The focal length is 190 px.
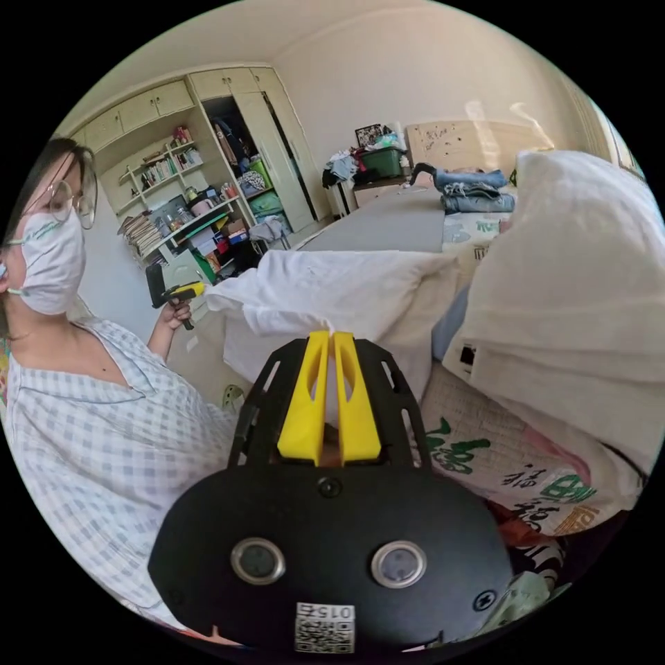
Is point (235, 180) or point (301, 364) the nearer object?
point (301, 364)

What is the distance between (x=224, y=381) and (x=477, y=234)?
149.1 centimetres

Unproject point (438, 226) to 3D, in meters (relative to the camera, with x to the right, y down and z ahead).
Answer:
(0.326, -0.347, 0.501)

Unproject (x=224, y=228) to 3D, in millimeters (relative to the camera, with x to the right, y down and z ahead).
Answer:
(-1393, -1399, 2033)

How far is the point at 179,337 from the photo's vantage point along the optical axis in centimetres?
192.8

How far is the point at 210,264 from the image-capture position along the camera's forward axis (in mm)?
2120

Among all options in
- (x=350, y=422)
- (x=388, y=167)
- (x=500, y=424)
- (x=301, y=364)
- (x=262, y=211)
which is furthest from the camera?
(x=262, y=211)

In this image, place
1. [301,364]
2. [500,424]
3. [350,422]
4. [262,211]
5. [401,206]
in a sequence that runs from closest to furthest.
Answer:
[350,422]
[301,364]
[500,424]
[401,206]
[262,211]

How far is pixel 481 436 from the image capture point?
0.184 metres

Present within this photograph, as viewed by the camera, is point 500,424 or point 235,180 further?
point 235,180

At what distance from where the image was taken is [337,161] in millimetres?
1683

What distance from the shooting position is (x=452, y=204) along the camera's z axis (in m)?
0.555

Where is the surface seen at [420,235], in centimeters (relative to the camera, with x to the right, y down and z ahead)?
(24.5, -28.8, 47.4)

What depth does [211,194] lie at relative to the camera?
5.831 ft

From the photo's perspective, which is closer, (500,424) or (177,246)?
(500,424)

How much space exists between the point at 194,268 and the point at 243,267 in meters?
0.775

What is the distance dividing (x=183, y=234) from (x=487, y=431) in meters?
2.690

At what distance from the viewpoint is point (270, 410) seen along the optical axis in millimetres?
71

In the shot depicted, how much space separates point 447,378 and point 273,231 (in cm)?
187.5

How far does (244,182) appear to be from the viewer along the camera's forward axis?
5.977 feet

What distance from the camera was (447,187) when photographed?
1.689ft

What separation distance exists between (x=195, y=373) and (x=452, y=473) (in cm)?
174.0

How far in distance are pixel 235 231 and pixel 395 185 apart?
1928mm
